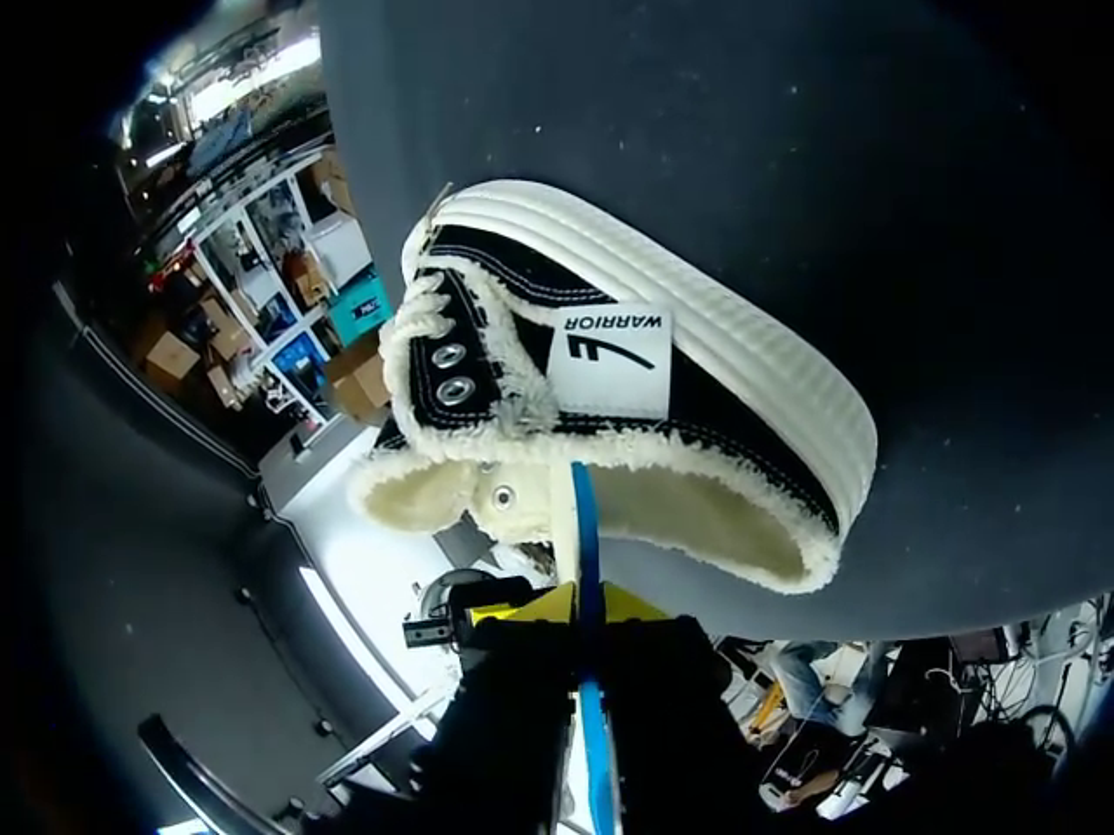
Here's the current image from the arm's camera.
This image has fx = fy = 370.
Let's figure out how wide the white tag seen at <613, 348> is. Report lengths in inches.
roughly 1.4in
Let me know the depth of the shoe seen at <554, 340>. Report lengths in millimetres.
The depth is 107mm.
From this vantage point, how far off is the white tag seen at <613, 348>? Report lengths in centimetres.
10.1cm from the camera.
